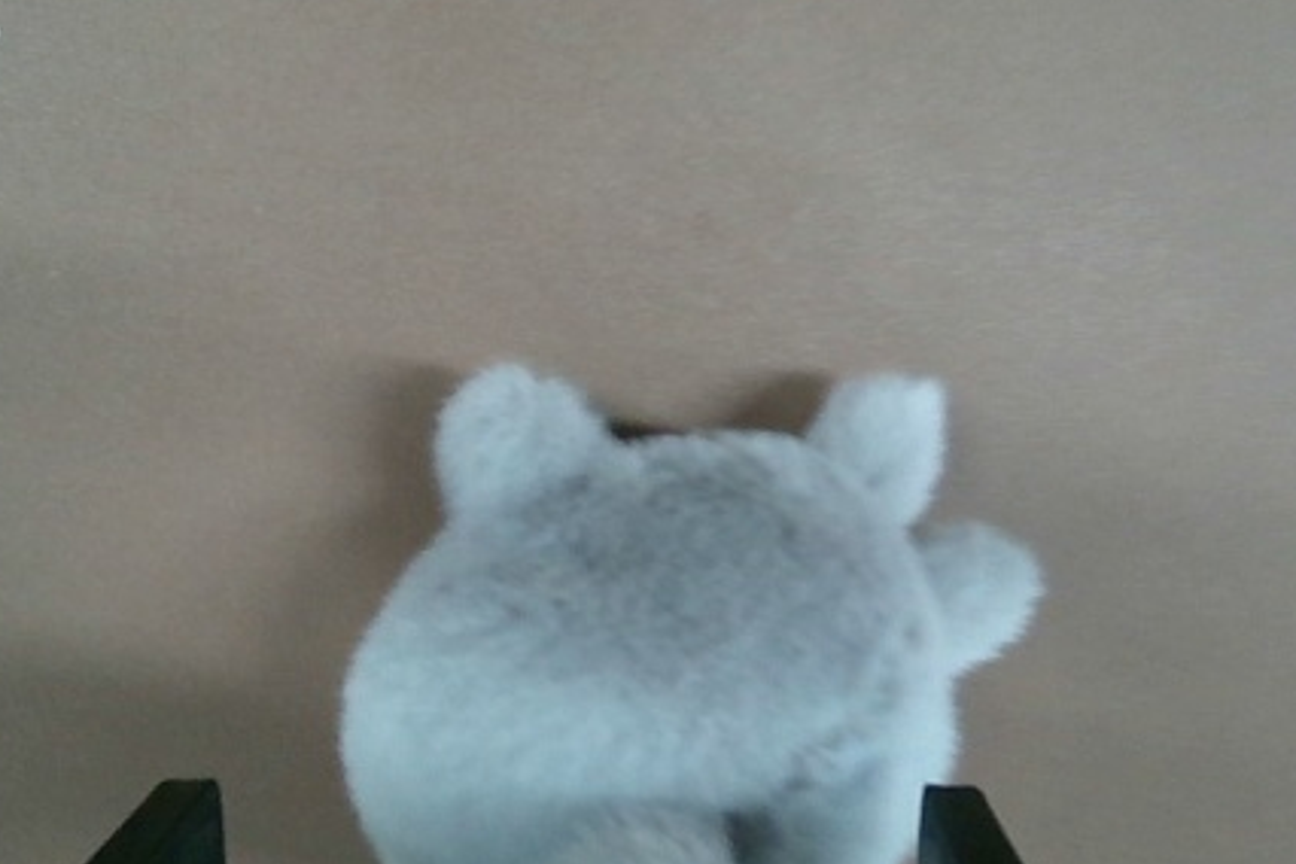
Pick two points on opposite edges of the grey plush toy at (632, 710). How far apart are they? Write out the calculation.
Actual size ~ 7.2 cm
Endpoints: (375, 617), (916, 813)
Apparent size = sqrt((916 - 375)**2 + (813 - 617)**2) = 575 px
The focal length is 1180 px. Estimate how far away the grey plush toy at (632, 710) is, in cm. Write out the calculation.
Distance from the camera = focal length * actual size / apparent size = 1180 * 7.2 / 575 = 14.8 cm
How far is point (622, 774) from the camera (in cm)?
13.0
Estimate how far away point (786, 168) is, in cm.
20.2
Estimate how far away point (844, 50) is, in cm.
20.2
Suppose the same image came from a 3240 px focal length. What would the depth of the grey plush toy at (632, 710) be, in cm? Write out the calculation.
Distance from the camera = focal length * actual size / apparent size = 3240 * 7.2 / 575 = 40.6 cm
